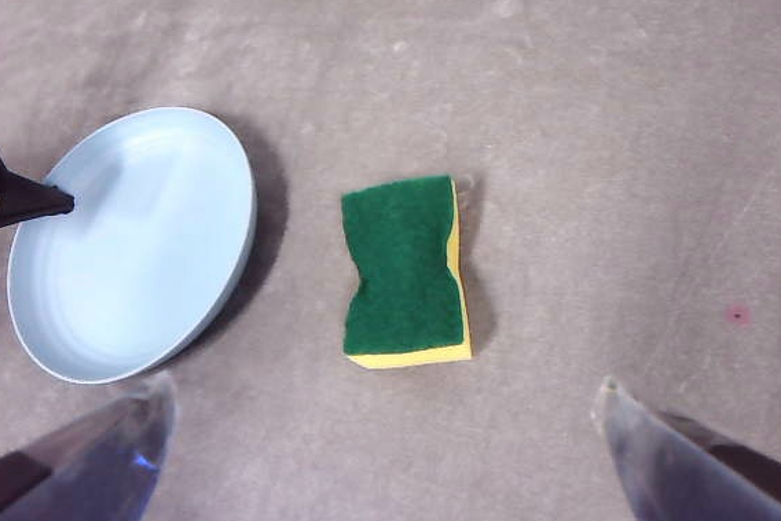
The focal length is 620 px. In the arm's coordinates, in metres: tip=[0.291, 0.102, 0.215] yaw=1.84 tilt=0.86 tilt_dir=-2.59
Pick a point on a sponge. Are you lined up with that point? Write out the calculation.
Sponge: at (406, 315)
Spot straight below the gripper: (512, 494)
Gap right in the picture ≈ -0.045 m
Gap up in the picture ≈ 0.087 m
Picture right, in the arm's axes = (cos(yaw), sin(yaw)) = (cos(1.84), sin(1.84)) = (-0.266, 0.964)
Picture up, in the arm's axes = (-sin(yaw), cos(yaw)) = (-0.964, -0.266)
Move = gap right * picture right + gap up * picture up = -0.045 * (-0.266, 0.964) + 0.087 * (-0.964, -0.266) = (-0.072, -0.067) m
New position = tip + move = (0.291, 0.102) + (-0.072, -0.067) = (0.219, 0.035) m
Length of the move = sqrt((-0.072)^2 + (-0.067)^2) = 0.098 m
Lined up (within 0.02 m)? 0.098 >= 0.02, so no
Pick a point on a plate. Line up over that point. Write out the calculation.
Plate: at (116, 281)
Spot straight below the gripper: (512, 494)
Gap right in the picture ≈ -0.265 m
Gap up in the picture ≈ 0.148 m
Picture right, in the arm's axes = (cos(yaw), sin(yaw)) = (cos(1.84), sin(1.84)) = (-0.266, 0.964)
Picture up, in the arm's axes = (-sin(yaw), cos(yaw)) = (-0.964, -0.266)
Move = gap right * picture right + gap up * picture up = -0.265 * (-0.266, 0.964) + 0.148 * (-0.964, -0.266) = (-0.072, -0.295) m
New position = tip + move = (0.291, 0.102) + (-0.072, -0.295) = (0.219, -0.193) m
Length of the move = sqrt((-0.072)^2 + (-0.295)^2) = 0.304 m
Lined up before moving (within 0.02 m)? 0.304 >= 0.02, so no
